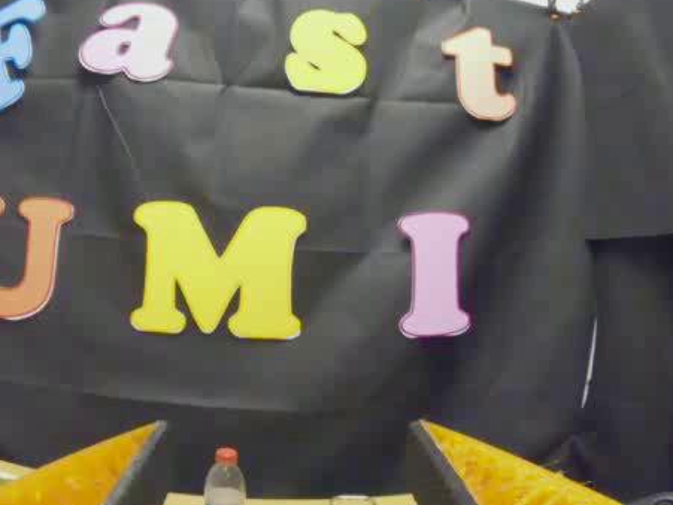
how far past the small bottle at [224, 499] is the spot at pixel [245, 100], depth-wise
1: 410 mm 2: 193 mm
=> 1
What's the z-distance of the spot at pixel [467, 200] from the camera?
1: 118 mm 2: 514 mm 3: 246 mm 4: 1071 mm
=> 4
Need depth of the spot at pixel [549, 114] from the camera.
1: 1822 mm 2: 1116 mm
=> 2
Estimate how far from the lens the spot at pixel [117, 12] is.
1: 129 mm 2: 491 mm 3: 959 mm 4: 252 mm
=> 3
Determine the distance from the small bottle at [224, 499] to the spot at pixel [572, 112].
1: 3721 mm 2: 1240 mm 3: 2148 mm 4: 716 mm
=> 2
